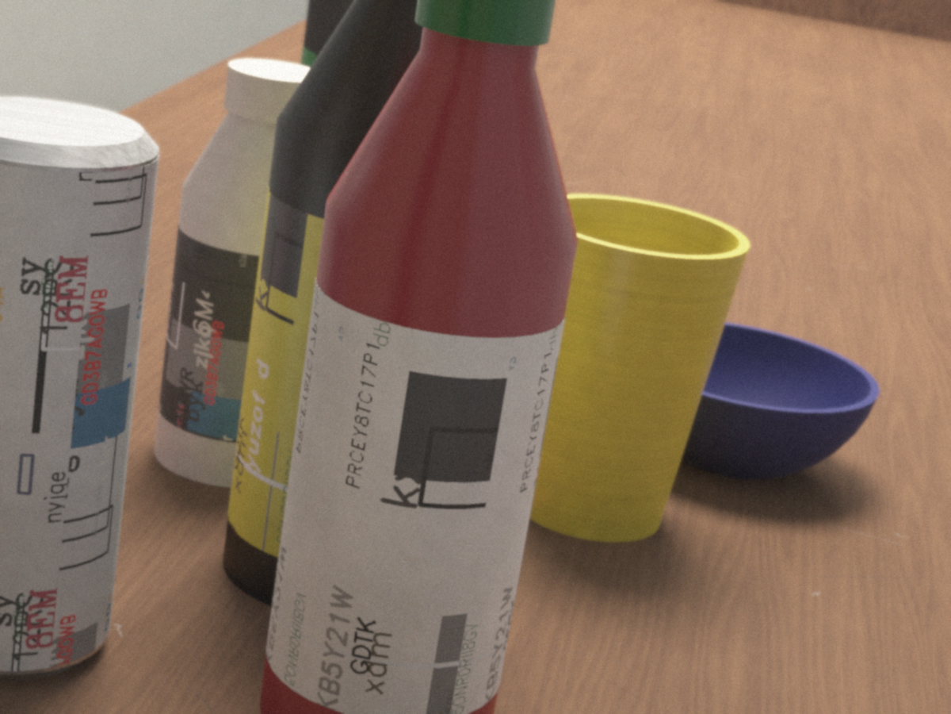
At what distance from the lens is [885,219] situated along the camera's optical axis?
3.632 feet

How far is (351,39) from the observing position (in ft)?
1.59

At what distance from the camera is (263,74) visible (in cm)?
56.5

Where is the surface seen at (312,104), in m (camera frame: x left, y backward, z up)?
(0.042, -0.487, 0.065)

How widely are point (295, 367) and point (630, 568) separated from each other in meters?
0.14

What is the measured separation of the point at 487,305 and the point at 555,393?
0.18 meters

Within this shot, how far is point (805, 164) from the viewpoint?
1.23m

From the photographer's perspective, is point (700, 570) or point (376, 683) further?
point (700, 570)

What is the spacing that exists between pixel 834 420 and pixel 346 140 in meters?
0.24

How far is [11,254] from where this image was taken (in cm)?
42.2

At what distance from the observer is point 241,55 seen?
4.195 feet

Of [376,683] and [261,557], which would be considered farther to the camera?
[261,557]

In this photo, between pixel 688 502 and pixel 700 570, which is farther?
pixel 688 502

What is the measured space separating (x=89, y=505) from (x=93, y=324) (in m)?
0.05

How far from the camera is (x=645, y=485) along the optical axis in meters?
0.59

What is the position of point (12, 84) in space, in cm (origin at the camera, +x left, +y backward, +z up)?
(97.5, -399.5, 57.3)

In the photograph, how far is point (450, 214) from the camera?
0.41m
